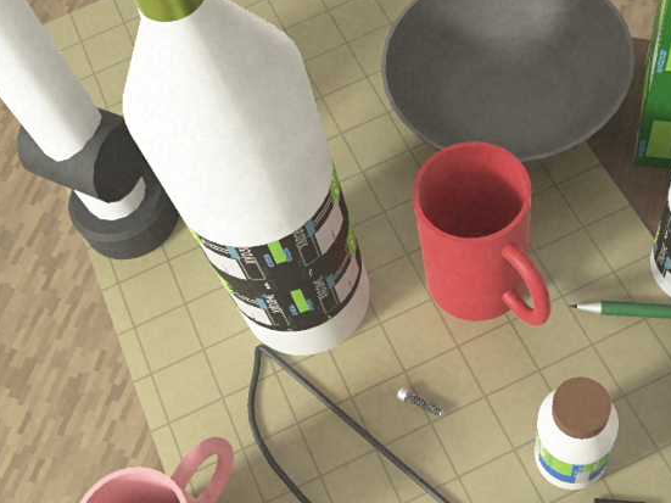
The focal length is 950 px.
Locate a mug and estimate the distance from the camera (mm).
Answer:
[473,208], 621 mm

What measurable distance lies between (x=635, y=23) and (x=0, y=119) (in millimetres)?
1046

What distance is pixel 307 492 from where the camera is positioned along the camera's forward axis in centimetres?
58.9

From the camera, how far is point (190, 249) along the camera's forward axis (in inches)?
26.95

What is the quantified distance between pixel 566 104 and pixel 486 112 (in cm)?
5.8

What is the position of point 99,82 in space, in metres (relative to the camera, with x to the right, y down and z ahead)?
(-0.190, -0.136, 0.771)

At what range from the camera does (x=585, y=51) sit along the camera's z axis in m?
0.684

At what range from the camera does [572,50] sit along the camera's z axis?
69.1 cm

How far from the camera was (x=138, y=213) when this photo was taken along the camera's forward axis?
0.663 meters

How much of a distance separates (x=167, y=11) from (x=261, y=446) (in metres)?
0.312

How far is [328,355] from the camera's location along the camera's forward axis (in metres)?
0.629

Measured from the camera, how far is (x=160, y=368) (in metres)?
0.645

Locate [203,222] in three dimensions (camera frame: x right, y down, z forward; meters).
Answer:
(-0.066, -0.015, 0.482)

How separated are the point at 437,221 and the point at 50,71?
9.92 inches

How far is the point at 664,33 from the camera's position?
53.7 centimetres
